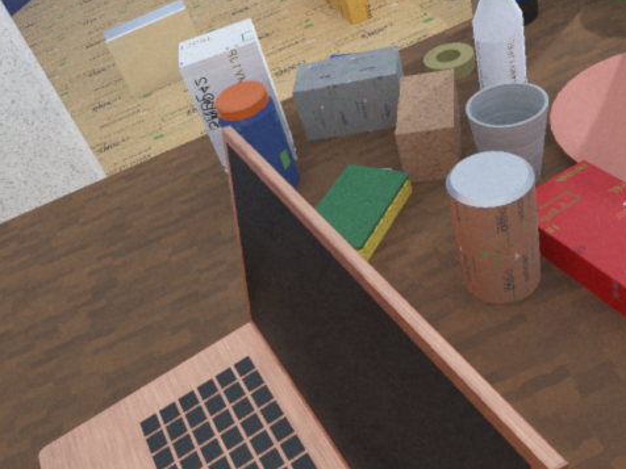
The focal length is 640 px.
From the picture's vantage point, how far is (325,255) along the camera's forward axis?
0.383 metres

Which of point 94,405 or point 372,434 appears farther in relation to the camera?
point 94,405

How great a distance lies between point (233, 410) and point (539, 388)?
245mm

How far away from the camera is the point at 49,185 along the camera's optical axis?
71.08 inches

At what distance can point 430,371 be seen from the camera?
12.25 inches

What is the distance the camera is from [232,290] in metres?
0.668

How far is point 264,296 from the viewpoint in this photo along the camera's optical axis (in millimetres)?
535

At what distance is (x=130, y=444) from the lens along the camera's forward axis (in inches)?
21.66

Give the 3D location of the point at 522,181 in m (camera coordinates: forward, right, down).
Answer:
(0.494, 0.158, -0.040)

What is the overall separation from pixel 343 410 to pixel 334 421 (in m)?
0.031

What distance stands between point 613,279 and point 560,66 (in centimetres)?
37.5

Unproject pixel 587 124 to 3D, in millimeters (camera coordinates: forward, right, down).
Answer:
(694, 288, -117)

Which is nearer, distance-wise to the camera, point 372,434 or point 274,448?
point 372,434

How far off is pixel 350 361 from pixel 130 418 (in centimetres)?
26.2

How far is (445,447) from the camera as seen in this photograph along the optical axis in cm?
32.4

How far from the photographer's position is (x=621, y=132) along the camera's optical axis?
2.231ft

